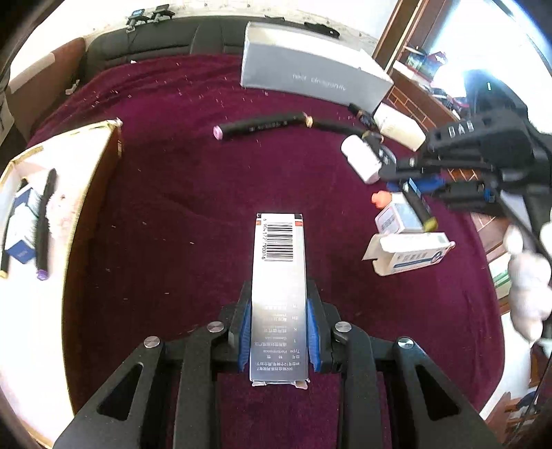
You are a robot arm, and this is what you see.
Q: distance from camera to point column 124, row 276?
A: Approximately 0.131 m
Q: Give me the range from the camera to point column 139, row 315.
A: Approximately 0.121 m
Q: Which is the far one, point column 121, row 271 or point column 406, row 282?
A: Point column 406, row 282
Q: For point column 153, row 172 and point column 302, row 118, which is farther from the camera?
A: Point column 302, row 118
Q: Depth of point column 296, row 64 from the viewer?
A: Approximately 0.269 m
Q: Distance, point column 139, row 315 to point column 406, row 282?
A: Approximately 0.250 m
